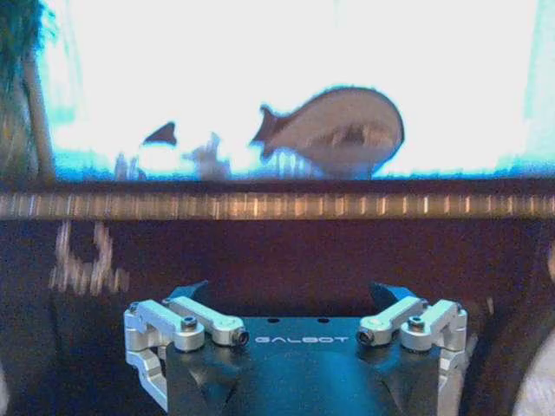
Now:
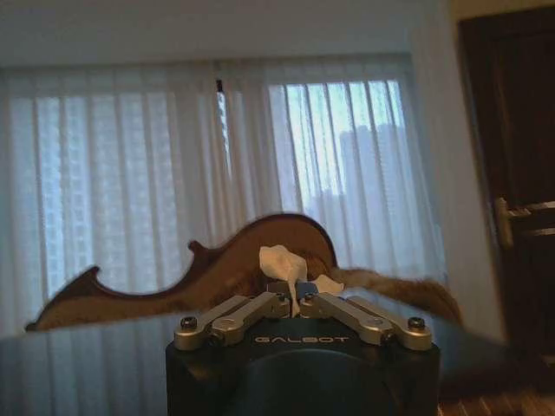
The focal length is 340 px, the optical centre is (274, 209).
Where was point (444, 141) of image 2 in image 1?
out of view
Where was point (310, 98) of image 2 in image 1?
out of view
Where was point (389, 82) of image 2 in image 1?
out of view
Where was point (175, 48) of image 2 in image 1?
out of view
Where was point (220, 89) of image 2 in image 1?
out of view
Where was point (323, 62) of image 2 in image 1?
out of view
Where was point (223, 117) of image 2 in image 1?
out of view
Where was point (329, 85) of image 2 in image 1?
out of view
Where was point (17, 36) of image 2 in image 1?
out of view
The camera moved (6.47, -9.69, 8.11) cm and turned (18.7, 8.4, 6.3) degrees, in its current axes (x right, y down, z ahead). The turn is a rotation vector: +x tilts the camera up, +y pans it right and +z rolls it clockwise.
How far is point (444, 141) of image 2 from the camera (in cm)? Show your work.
Same point in image 1: out of view, so can't triangulate
Depth ≈ 199.6 cm
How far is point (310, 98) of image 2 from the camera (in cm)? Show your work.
Same point in image 1: out of view, so can't triangulate
Depth ≈ 266.0 cm
